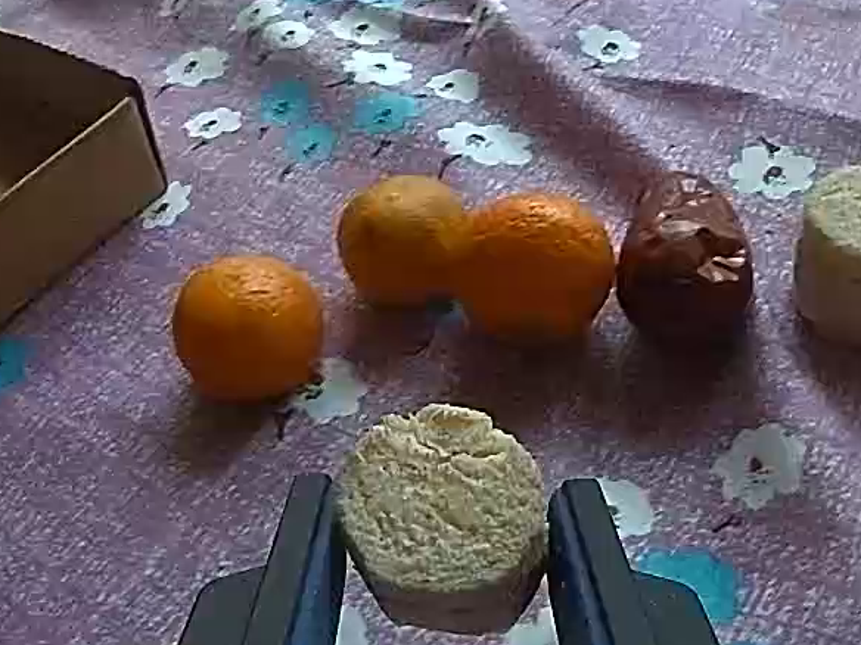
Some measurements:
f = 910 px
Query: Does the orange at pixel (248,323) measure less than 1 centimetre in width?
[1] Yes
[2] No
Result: 2
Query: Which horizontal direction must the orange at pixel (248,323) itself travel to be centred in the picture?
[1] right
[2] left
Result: 1
